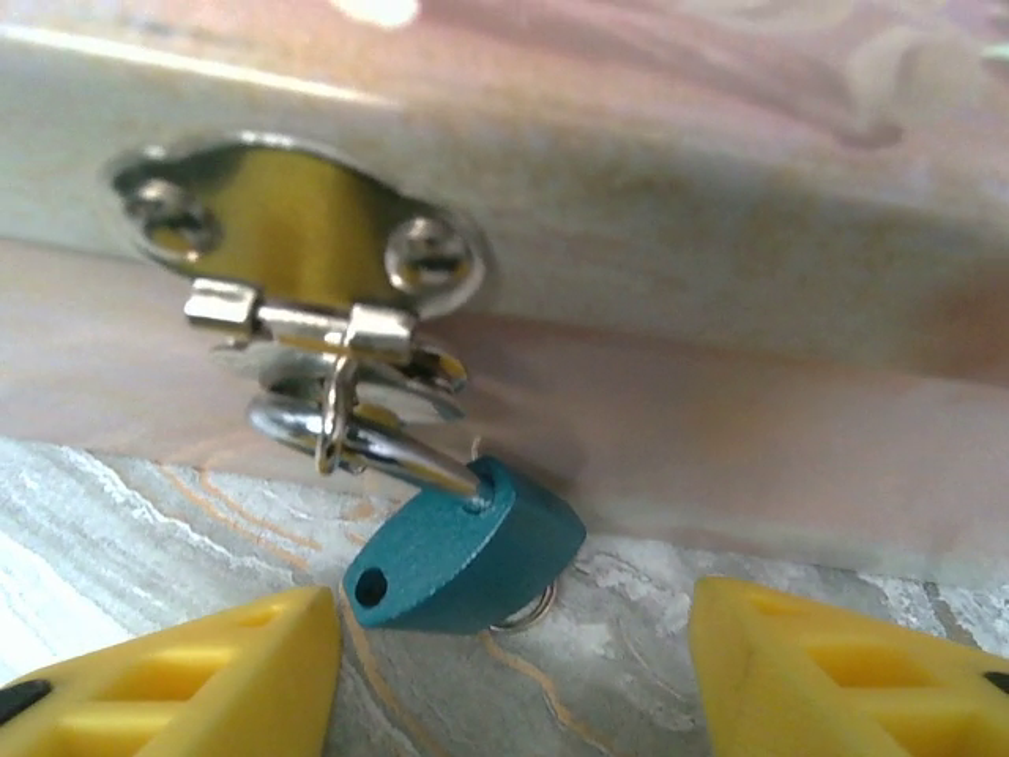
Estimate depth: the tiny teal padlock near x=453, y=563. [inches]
2.7
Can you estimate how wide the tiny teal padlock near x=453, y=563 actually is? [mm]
24
